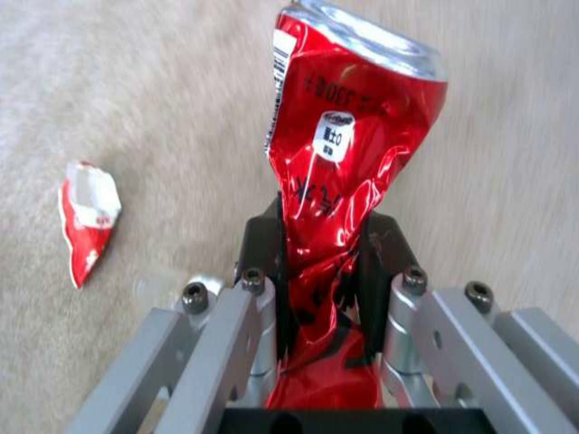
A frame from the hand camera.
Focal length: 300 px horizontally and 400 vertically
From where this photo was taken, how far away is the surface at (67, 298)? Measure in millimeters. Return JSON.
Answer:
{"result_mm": 468}
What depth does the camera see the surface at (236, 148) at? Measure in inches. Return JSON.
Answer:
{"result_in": 18.1}
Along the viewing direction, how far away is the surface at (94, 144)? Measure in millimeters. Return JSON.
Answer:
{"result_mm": 551}
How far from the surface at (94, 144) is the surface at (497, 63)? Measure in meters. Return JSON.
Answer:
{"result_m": 0.663}
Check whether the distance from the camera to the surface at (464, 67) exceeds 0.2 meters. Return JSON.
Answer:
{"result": true}
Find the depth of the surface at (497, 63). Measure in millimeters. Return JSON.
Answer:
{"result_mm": 383}
